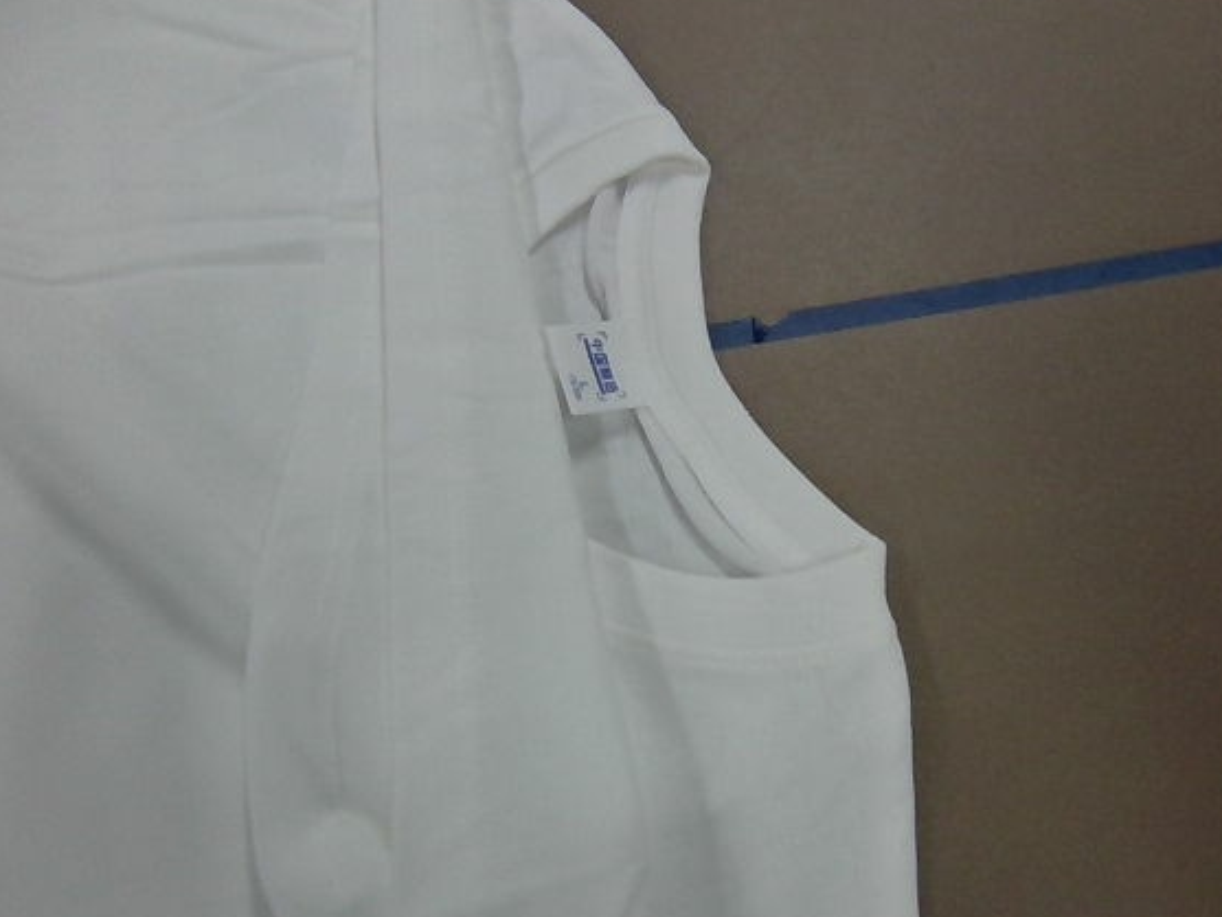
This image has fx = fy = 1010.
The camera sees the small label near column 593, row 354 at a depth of 31.3 cm.
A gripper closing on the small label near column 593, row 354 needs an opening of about 2.5 cm.
